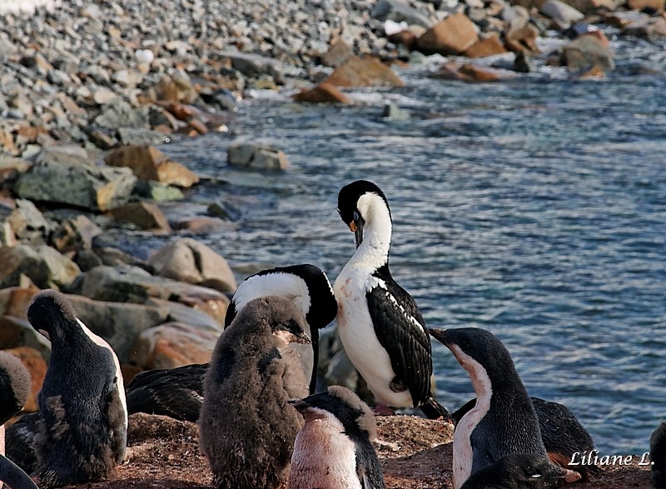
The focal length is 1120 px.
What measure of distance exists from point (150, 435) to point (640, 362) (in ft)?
19.3

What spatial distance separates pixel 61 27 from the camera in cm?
2364

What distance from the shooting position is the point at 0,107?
59.9 feet

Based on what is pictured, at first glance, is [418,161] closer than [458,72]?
Yes

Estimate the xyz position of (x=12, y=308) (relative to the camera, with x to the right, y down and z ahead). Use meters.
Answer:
(-3.04, 0.61, 10.62)

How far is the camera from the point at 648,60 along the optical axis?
2675 centimetres

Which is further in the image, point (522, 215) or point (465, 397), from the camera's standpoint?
point (522, 215)

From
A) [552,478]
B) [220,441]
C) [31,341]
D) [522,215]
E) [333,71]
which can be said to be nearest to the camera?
[552,478]

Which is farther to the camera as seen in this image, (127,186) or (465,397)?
(127,186)

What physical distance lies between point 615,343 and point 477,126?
33.1 feet

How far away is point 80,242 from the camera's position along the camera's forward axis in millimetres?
13914

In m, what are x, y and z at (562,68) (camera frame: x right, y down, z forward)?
(5.37, -4.11, 26.28)

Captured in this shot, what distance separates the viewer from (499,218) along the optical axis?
1538 cm

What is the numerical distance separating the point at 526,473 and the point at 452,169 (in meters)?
14.1

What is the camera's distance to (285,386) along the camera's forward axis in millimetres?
5188

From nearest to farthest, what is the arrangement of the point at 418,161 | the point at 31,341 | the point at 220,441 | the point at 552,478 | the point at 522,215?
the point at 552,478 → the point at 220,441 → the point at 31,341 → the point at 522,215 → the point at 418,161

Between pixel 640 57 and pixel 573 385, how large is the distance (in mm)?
18655

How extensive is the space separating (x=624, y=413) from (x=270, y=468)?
539 cm

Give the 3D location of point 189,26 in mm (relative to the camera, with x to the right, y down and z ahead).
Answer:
(-3379, -5132, 26422)

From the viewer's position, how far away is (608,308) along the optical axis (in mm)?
12086

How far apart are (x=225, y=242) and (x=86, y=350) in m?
9.22

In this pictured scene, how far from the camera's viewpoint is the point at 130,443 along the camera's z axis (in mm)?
6277

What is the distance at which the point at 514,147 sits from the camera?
755 inches
